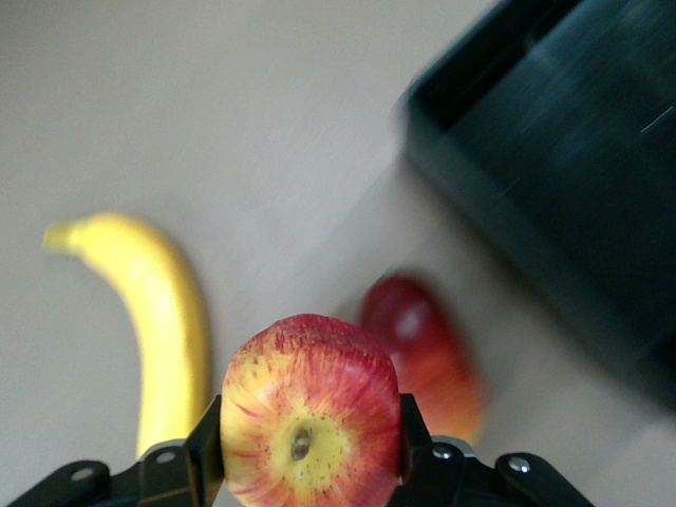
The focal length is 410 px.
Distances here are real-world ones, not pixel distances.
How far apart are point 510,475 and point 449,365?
5.21 inches

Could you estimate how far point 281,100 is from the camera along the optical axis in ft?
0.934

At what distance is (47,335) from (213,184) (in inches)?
6.26

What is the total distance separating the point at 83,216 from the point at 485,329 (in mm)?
292

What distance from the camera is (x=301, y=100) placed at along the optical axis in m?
0.285

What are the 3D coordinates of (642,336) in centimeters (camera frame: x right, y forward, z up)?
(20.9, 28.2, -5.4)

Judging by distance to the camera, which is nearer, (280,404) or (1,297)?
(280,404)

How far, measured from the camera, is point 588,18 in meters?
0.281

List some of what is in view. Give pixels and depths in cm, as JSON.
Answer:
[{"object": "apple", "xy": [310, 411], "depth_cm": 13.2}, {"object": "box", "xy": [569, 157], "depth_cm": 28.2}]

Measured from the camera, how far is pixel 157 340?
0.250m

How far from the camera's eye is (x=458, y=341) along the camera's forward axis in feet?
0.789

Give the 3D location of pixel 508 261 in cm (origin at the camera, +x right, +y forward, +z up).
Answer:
(11.6, 28.3, -0.2)

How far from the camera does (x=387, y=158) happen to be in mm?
285

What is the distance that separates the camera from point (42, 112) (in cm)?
28.5

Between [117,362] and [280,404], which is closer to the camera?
[280,404]

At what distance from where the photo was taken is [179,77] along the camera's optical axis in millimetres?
285

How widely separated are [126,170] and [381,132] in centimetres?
18.1

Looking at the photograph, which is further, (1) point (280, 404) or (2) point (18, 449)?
(2) point (18, 449)
